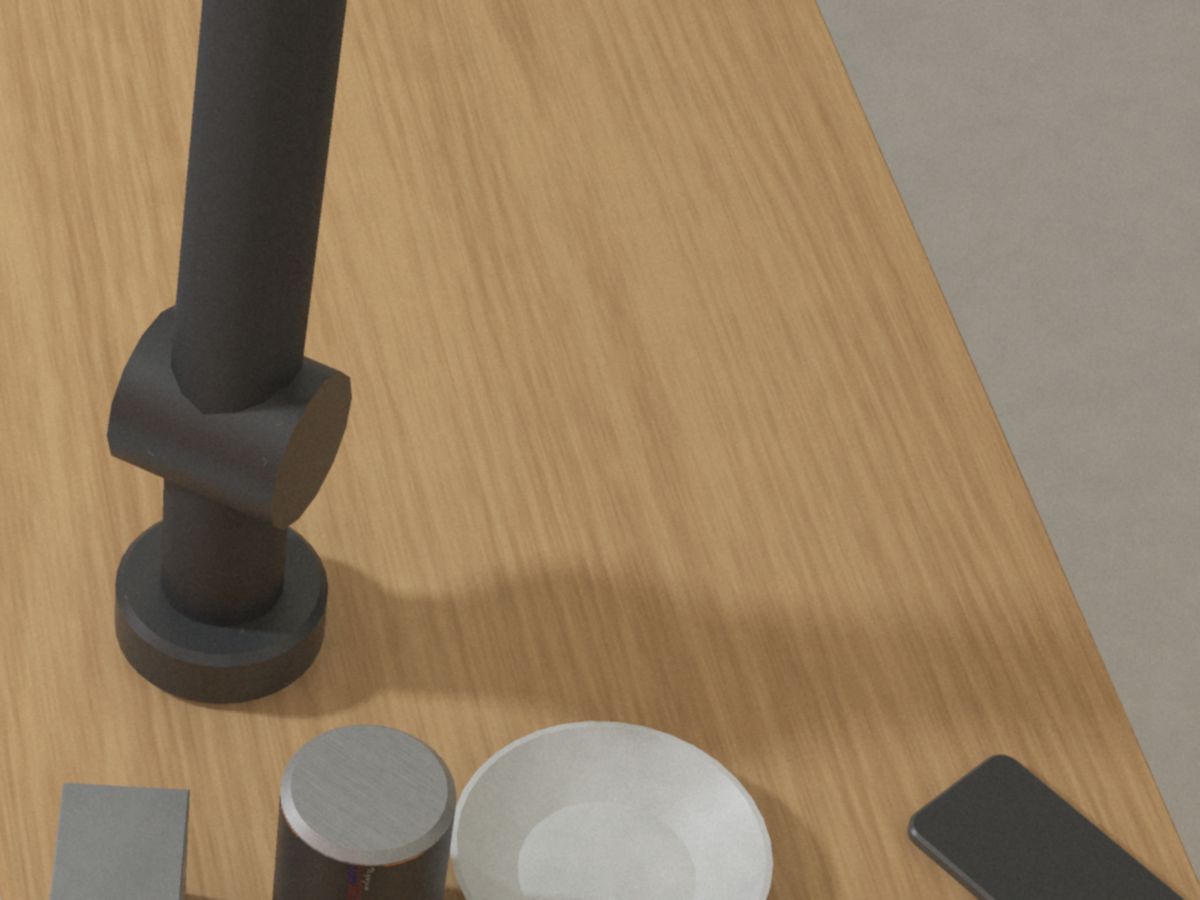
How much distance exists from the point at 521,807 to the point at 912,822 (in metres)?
0.182

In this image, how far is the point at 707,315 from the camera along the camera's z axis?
5.925ft

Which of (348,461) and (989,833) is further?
(348,461)

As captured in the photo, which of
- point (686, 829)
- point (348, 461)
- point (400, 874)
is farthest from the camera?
point (348, 461)

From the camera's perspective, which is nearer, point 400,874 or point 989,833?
point 400,874

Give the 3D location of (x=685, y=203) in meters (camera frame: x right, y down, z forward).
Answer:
(0.047, -0.135, 1.865)

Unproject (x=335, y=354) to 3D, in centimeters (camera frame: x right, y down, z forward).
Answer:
(-13.6, -4.9, 175.5)

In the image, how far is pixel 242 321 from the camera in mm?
1441

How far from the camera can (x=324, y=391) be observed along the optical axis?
1.490 m

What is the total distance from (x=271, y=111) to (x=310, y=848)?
0.997ft

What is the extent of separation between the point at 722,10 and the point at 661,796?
23.17 inches

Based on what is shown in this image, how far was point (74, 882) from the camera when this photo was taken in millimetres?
1418

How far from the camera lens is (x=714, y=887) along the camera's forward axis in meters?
1.537

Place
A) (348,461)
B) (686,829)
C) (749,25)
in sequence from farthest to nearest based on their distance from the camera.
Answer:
(749,25) > (348,461) > (686,829)

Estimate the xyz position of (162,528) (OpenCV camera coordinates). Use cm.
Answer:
(-20.0, 3.6, 155.8)

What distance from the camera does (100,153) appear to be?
1.839m

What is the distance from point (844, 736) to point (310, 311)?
37.3 centimetres

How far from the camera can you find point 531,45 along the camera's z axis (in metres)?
1.942

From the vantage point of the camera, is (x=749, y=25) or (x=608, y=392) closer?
(x=608, y=392)

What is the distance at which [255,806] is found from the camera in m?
1.550

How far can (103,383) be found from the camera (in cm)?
172.2

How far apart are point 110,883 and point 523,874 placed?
0.675 feet

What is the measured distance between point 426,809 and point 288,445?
172 millimetres
